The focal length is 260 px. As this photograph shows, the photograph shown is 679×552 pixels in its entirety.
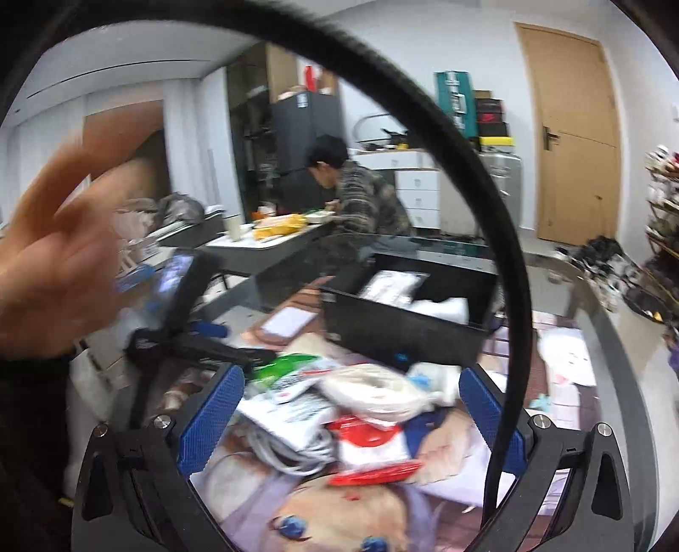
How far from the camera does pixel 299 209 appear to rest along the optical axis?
8.292 feet

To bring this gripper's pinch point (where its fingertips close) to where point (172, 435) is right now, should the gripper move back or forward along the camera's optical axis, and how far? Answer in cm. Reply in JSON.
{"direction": "back", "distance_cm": 7.4}

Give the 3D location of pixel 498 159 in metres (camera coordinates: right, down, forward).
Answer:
(1.033, -0.952, 1.455)

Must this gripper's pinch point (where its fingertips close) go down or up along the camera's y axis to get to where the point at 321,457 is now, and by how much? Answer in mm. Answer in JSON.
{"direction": "down", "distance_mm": 80}

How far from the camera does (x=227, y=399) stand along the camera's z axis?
0.088 m

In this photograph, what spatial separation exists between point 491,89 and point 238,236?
7.275ft

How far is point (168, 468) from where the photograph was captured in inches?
1.63

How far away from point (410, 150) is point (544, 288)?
178.4cm

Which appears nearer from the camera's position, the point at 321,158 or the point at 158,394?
the point at 158,394

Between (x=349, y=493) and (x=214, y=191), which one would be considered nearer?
(x=349, y=493)

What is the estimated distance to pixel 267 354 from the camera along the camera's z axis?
26.0 cm

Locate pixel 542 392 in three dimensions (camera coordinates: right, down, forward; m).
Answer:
(0.190, 0.099, 0.194)

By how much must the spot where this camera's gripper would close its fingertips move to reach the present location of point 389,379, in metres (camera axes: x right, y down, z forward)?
(0.028, 0.030, 0.065)

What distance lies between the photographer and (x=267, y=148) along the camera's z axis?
2.406 metres

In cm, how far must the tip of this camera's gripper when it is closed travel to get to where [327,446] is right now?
8.8

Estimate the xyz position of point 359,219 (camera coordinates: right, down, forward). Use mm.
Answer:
(27, -265, 907)

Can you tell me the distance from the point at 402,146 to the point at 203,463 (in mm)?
2208

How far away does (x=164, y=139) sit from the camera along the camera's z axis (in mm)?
2418

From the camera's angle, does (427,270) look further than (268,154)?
No

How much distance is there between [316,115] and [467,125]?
135.6cm

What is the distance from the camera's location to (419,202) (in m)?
1.951

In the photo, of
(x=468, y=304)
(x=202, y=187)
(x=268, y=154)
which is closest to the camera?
(x=468, y=304)

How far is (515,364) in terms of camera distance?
0.043m

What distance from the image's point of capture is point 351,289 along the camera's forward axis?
1.069ft

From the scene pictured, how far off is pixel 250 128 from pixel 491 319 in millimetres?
3152

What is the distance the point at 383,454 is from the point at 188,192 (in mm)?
3847

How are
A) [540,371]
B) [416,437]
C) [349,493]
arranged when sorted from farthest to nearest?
[540,371], [416,437], [349,493]
